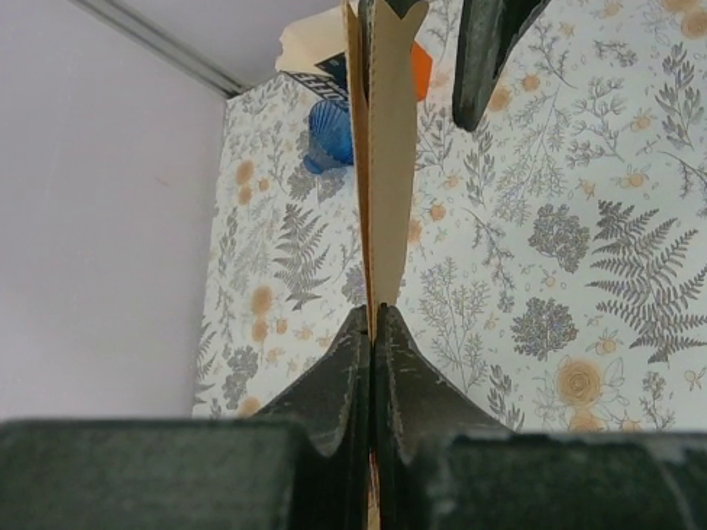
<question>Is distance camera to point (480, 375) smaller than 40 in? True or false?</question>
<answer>true</answer>
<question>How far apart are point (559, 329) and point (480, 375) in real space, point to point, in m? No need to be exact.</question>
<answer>0.09</answer>
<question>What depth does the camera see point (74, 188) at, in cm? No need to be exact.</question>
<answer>74</answer>
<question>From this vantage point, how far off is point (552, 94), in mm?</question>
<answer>583</answer>
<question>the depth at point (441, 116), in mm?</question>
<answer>666</answer>
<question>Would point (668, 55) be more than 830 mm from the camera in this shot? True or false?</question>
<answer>false</answer>
